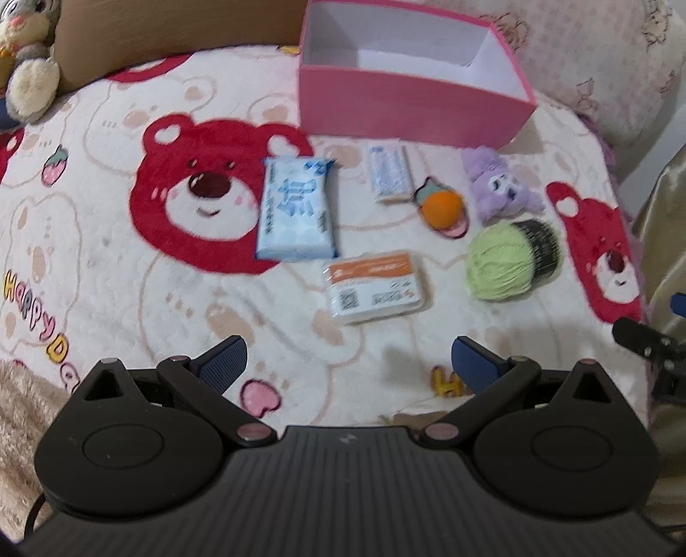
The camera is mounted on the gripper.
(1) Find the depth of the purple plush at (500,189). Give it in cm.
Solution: About 34.3 centimeters from the camera.
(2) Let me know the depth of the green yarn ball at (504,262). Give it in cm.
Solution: About 28.1 centimeters from the camera.
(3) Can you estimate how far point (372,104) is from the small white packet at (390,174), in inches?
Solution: Around 3.2 inches, point to point.
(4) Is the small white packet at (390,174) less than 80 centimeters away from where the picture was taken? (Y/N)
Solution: Y.
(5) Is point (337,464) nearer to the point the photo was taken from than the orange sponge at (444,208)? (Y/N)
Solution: Y.
